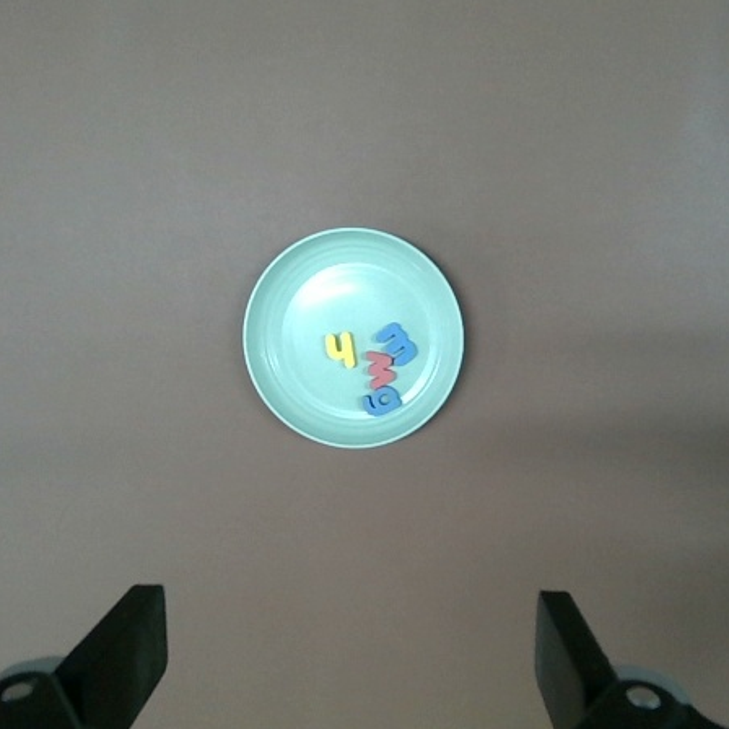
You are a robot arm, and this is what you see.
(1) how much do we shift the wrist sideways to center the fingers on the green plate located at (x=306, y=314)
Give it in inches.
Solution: Probably 2.8 inches left.
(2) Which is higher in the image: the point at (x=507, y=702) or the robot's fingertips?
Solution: In the image, the robot's fingertips appear higher than the point at (x=507, y=702).
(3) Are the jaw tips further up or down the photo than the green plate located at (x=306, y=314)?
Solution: In the photo, the jaw tips appear further down.
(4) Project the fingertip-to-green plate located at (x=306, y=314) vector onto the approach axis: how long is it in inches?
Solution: The green plate located at (x=306, y=314) is 17.0 inches ahead.
